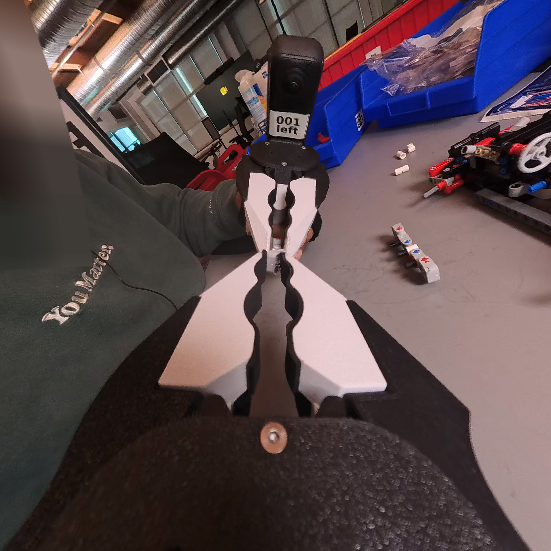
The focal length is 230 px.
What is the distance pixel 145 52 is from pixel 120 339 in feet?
20.868

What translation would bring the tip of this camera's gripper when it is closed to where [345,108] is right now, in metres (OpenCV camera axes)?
(0.131, -0.299, 0.280)

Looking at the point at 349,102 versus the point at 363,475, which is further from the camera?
the point at 349,102

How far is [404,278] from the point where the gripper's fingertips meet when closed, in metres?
0.117

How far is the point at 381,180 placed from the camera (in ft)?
1.077

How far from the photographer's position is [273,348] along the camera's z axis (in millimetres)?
214

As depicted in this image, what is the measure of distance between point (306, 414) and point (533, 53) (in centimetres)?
52.5

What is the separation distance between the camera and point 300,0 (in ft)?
16.015

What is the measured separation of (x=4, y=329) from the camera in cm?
18.1

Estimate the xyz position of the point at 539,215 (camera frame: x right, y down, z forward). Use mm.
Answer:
(184, -41, 161)

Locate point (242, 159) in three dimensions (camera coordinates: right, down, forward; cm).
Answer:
(-3.3, -11.7, 23.4)

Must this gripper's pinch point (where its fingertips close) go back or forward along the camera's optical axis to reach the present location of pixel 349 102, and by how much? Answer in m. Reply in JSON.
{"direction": "forward", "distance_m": 0.289}

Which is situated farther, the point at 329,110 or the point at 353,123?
the point at 353,123

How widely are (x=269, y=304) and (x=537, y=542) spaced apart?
214 mm

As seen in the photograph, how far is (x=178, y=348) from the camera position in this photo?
7.4 centimetres

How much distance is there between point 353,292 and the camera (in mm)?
212

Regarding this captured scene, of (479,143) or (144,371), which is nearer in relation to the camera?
(144,371)

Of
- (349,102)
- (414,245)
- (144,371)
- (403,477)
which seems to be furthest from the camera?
(349,102)

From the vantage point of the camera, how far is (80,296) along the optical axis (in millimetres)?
229

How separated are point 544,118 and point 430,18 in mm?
707

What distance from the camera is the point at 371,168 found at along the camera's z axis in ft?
1.215

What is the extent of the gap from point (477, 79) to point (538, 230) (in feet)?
0.833

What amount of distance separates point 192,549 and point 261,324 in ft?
0.686

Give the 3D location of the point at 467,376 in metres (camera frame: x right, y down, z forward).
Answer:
(0.107, 0.056, 0.129)

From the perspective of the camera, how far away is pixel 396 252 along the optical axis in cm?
21.9

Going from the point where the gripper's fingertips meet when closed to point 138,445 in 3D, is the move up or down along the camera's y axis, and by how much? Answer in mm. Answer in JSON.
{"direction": "down", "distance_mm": 50}

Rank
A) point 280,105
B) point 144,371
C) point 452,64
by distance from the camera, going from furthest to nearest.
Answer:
point 452,64 → point 280,105 → point 144,371
